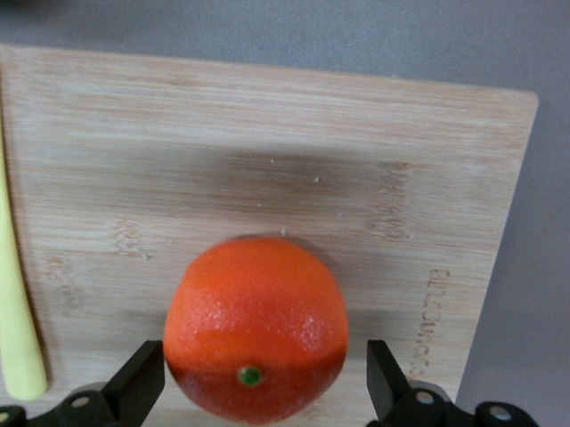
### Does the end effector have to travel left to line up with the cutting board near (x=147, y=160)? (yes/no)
Yes

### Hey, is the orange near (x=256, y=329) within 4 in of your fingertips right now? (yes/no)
Yes

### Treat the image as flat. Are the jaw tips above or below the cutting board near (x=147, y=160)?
Below

